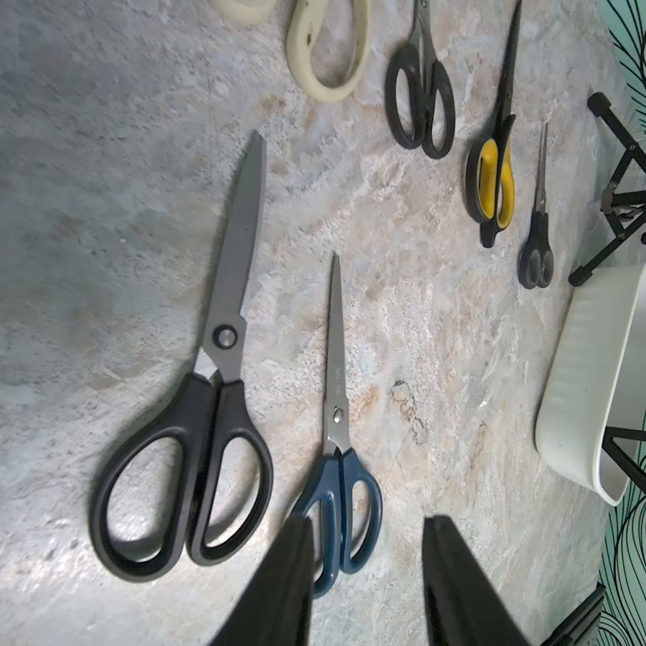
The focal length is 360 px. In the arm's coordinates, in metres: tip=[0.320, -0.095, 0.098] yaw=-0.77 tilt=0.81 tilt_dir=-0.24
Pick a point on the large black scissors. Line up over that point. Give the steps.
Large black scissors: pixel (204, 418)
Going straight down, the gripper lands at: (240, 440)
Gap right in the picture ≈ -0.014 m
Gap up in the picture ≈ 0.012 m
Picture right, in the arm's axes = (cos(yaw), sin(yaw)) = (cos(-0.77), sin(-0.77)) = (0.718, -0.696)
Picture up, in the arm's axes = (-sin(yaw), cos(yaw)) = (0.696, 0.718)
Move = gap right × picture right + gap up × picture up = -0.014 × (0.718, -0.696) + 0.012 × (0.696, 0.718) = (-0.002, 0.018) m
Goal = tip + move = (0.320, -0.095) + (-0.002, 0.018) = (0.318, -0.077) m
Length of the move = √((-0.002)² + 0.018²) = 0.018 m
Lined up to begin with (within 0.02 m)? 0.018 < 0.02, so yes
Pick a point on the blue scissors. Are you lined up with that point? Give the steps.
Blue scissors: pixel (337, 472)
Going straight down, the gripper lands at: (240, 440)
Gap right in the picture ≈ 0.054 m
Gap up in the picture ≈ -0.033 m
Picture right, in the arm's axes = (cos(yaw), sin(yaw)) = (cos(-0.77), sin(-0.77)) = (0.718, -0.696)
Picture up, in the arm's axes = (-sin(yaw), cos(yaw)) = (0.696, 0.718)
Move = gap right × picture right + gap up × picture up = 0.054 × (0.718, -0.696) + (-0.033) × (0.696, 0.718) = (0.016, -0.061) m
Goal = tip + move = (0.320, -0.095) + (0.016, -0.061) = (0.336, -0.156) m
Length of the move = √(0.016² + (-0.061)²) = 0.063 m
Lined up (within 0.02 m)? 0.063 ≥ 0.02, so no
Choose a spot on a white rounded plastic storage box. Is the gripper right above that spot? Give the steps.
White rounded plastic storage box: pixel (603, 369)
Going straight down, the gripper lands at: (240, 440)
Gap right in the picture ≈ 0.358 m
Gap up in the picture ≈ -0.014 m (as if seen from straight overhead; perspective puts the point's pixel above the landing spot)
Picture right, in the arm's axes = (cos(yaw), sin(yaw)) = (cos(-0.77), sin(-0.77)) = (0.718, -0.696)
Picture up, in the arm's axes = (-sin(yaw), cos(yaw)) = (0.696, 0.718)
Move = gap right × picture right + gap up × picture up = 0.358 × (0.718, -0.696) + (-0.014) × (0.696, 0.718) = (0.247, -0.259) m
Goal = tip + move = (0.320, -0.095) + (0.247, -0.259) = (0.567, -0.354) m
Length of the move = √(0.247² + (-0.259)²) = 0.358 m
Lined up (within 0.02 m)? 0.358 ≥ 0.02, so no
